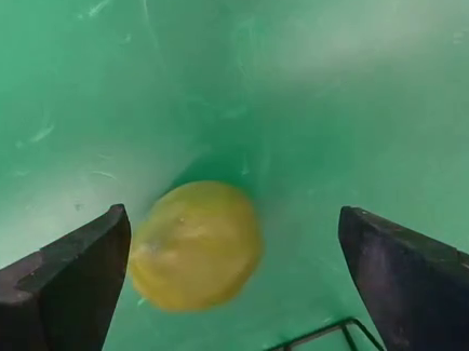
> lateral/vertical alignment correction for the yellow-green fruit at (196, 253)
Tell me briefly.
1.3 centimeters to the left and 1.5 centimeters down.
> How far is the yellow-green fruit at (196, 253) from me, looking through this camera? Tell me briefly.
Roughly 11.9 centimeters.
